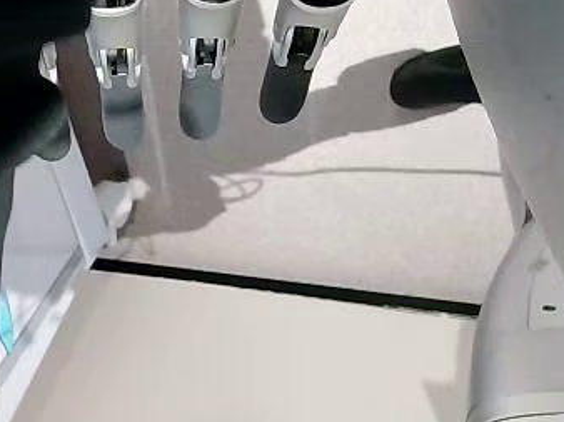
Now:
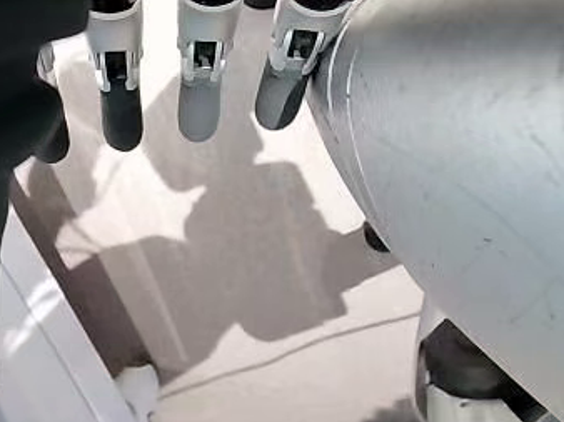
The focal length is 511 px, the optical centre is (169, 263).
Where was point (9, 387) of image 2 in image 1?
out of view
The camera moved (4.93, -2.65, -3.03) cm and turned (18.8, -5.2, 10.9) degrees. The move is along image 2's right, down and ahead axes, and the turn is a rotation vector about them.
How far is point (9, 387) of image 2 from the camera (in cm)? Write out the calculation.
Match in image 1: out of view, so can't triangulate
Depth by eye ≈ 60.7 cm
